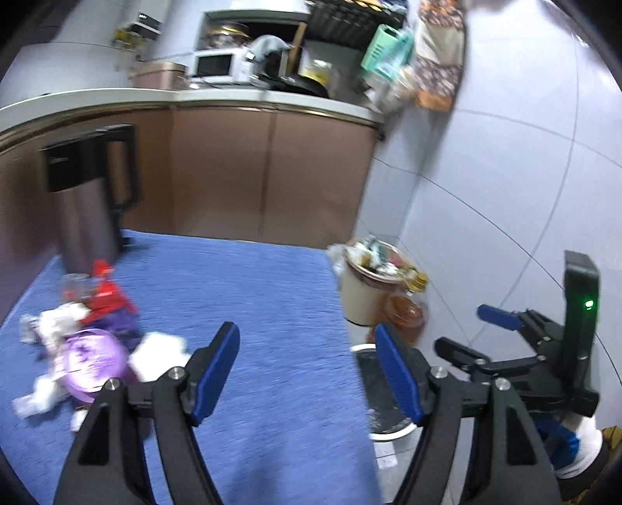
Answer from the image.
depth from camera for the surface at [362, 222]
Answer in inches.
42.4 in

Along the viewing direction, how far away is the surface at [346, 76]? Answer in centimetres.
112.0 cm

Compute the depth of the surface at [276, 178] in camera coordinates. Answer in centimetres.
98.8 cm

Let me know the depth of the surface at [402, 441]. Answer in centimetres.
52.2 cm

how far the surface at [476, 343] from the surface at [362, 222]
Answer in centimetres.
73.3 cm

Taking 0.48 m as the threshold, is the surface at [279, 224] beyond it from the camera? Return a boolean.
True

